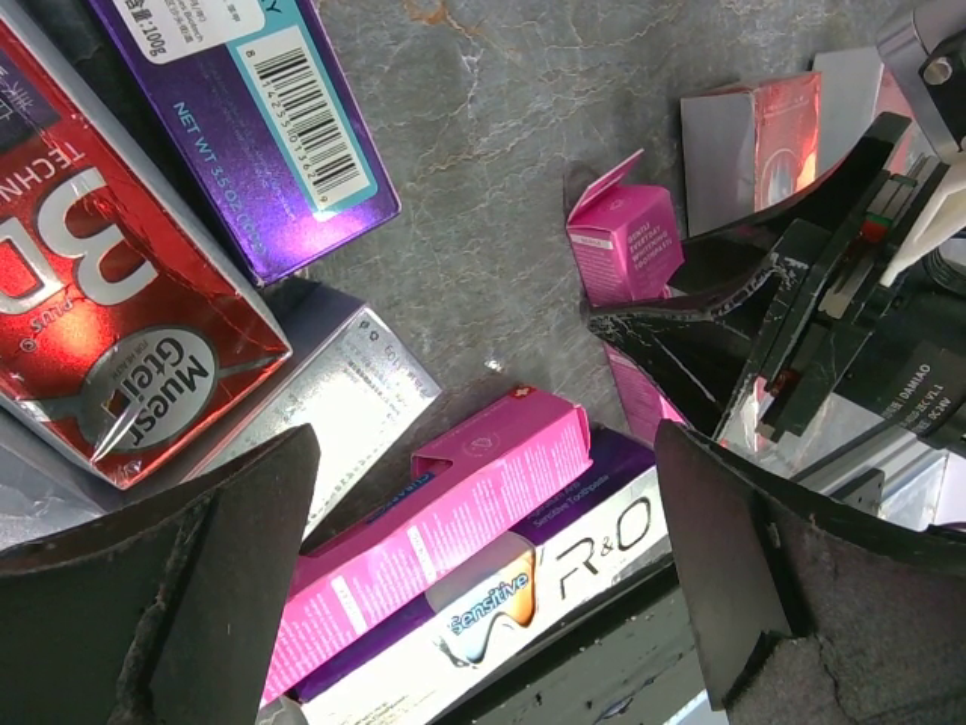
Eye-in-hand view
Along the line the hand is pointing, how far ahead of the fingertips does the shelved pink carton at [622, 225] lie in centimeters? about 12.0 cm
Does the end effector have to travel left to line up with the shelved pink carton at [622, 225]? Yes or no? no
